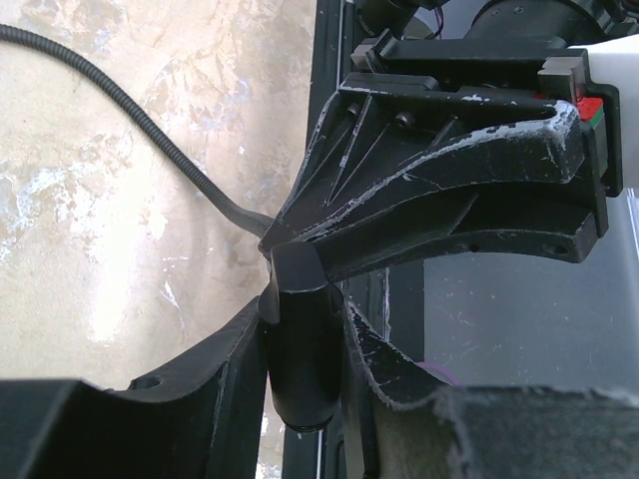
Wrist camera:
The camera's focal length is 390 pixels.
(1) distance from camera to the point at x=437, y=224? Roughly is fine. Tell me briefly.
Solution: The point at x=437, y=224 sits about 16 cm away.
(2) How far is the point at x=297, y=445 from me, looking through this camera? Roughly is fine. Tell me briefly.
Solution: Close to 37 cm.
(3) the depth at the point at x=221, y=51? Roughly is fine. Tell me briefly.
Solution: Roughly 44 cm from the viewpoint.
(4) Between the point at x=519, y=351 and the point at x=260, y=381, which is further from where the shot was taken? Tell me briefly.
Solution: Looks like the point at x=519, y=351.
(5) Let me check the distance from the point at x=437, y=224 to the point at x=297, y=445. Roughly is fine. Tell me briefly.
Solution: About 30 cm.
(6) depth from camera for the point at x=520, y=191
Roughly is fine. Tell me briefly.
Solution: Depth: 15 cm.
